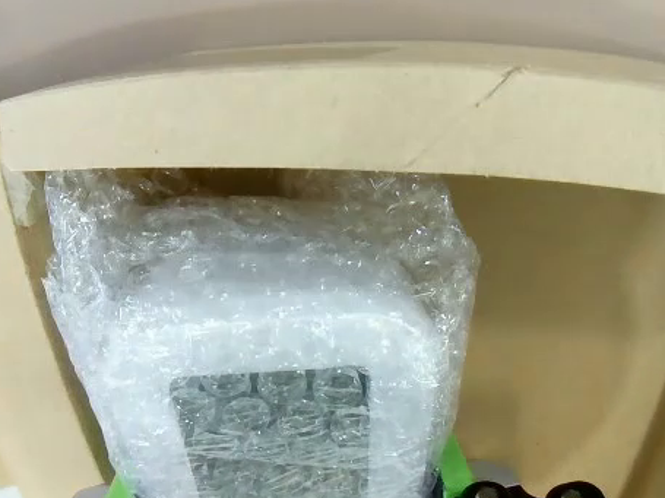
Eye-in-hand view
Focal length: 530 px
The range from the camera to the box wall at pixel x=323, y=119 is 7.3 cm.
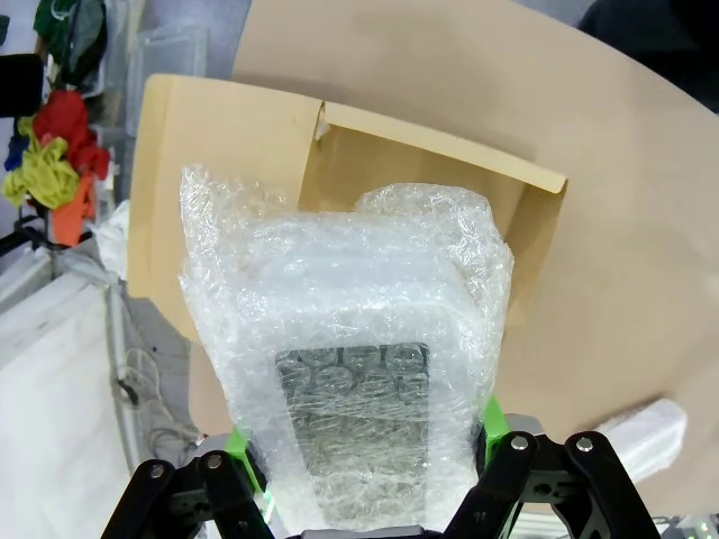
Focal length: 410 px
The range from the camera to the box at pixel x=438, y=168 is 35.2 cm.
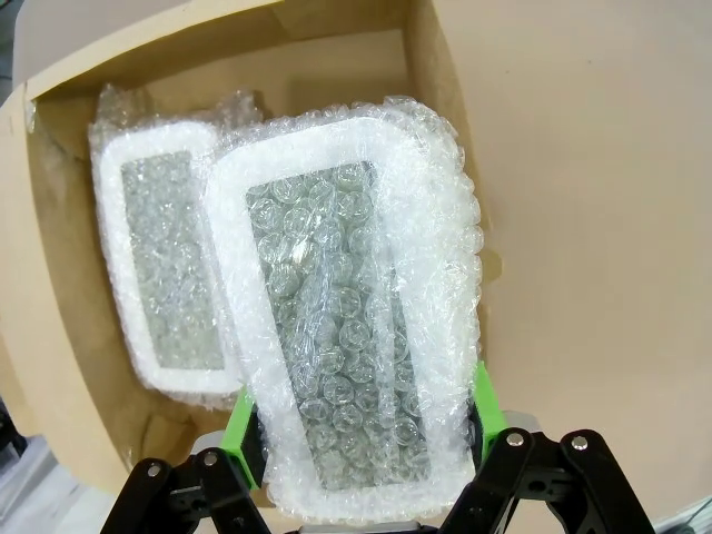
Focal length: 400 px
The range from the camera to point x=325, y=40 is 19.7 cm.
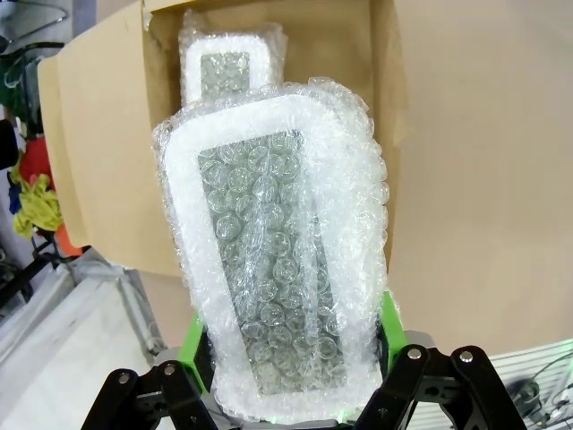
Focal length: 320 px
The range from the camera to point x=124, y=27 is 20.2 cm.
